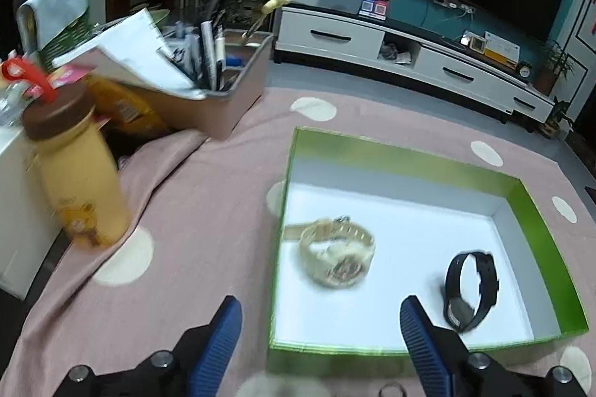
**Question:** Which border of the image, left or right, is farther from the box at (428,208)?
**Answer:** left

**Question:** If this camera image were flipped horizontally twice, which side of the watch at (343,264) would the yellow bottle at (73,154) be on: left or right?
**Answer:** left

**Question:** To push the yellow bottle at (73,154) away from the watch, should I put my hand on the right or left side of the yellow bottle at (73,154), as seen from the camera?
**Answer:** right

